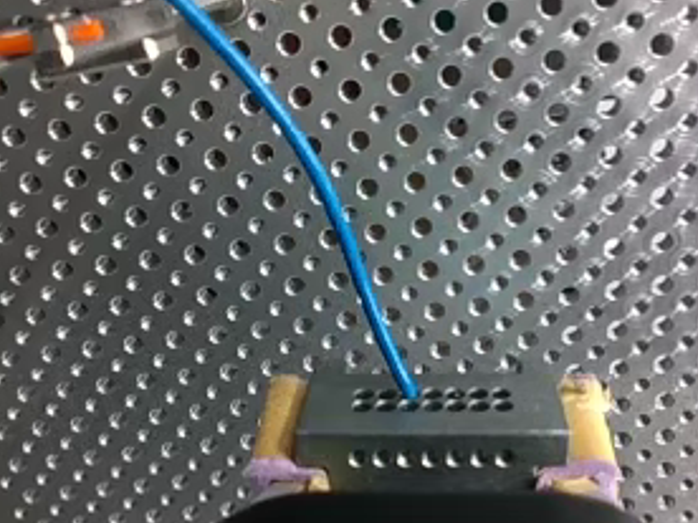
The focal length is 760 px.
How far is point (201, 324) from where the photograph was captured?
1.157 feet

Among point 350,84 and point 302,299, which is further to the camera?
point 302,299

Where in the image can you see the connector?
(431, 435)

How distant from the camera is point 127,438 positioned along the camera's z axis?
1.256 feet

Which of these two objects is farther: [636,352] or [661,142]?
[636,352]

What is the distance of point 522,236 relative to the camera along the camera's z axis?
31.8cm

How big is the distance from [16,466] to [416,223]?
0.790ft

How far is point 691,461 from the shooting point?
352mm

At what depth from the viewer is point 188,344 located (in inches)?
14.09

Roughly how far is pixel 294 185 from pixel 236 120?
34 mm

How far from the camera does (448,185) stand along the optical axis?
1.031ft

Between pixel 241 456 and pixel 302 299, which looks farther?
pixel 241 456

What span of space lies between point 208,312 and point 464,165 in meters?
0.132

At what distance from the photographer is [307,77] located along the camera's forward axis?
11.97 inches

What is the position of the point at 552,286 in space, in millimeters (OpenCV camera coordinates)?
(89, 11, 326)

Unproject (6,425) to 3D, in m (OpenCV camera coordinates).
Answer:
(-0.166, 0.081, 0.388)

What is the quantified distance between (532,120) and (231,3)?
0.122m

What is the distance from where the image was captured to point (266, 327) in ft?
1.163
